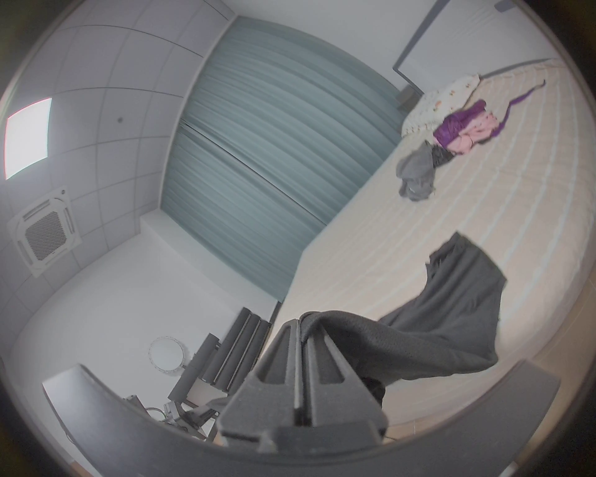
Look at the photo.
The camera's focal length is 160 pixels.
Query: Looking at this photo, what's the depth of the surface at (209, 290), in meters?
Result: 2.39 m
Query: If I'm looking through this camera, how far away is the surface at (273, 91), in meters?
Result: 1.34 m
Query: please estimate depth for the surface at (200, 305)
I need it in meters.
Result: 2.22 m
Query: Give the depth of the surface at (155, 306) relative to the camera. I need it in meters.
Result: 1.79 m
